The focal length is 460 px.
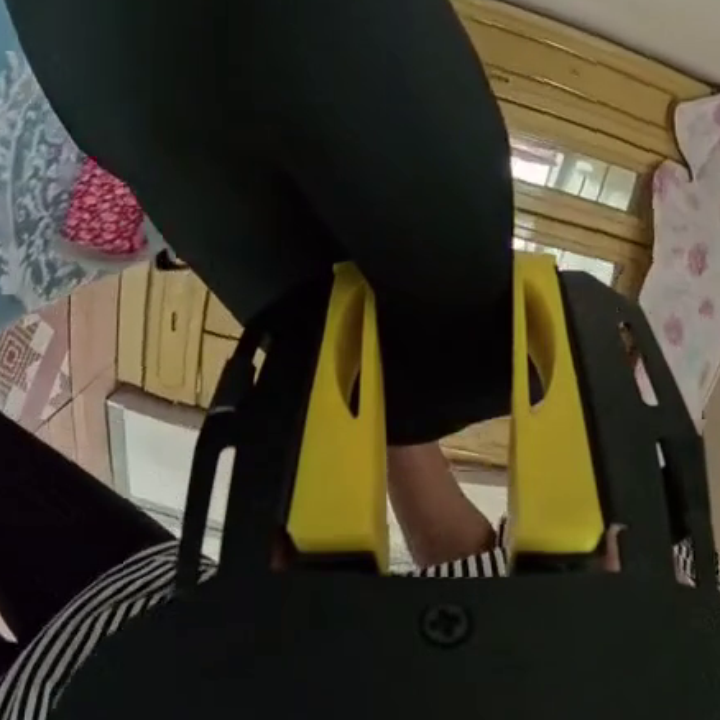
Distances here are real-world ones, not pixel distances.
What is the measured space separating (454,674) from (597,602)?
0.020 metres

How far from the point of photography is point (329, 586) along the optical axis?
5.8cm

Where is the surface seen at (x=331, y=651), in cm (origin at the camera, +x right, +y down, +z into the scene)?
(-0.5, 3.6, 5.2)

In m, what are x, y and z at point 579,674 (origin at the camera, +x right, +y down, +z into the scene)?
(0.024, 0.039, 0.045)

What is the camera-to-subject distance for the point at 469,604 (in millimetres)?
54

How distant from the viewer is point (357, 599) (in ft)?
0.184

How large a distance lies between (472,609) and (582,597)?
14 millimetres

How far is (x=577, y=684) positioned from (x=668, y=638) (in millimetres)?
13

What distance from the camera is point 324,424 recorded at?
0.276 feet

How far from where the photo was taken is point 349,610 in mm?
55

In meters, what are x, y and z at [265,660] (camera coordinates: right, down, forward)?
(-0.013, 0.038, 0.053)

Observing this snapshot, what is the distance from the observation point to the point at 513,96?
5.399 feet

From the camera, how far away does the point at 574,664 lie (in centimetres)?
4.6

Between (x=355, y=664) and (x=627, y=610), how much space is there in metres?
0.034

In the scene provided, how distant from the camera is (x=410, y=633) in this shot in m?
0.052

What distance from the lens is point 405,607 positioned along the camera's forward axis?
2.14 inches
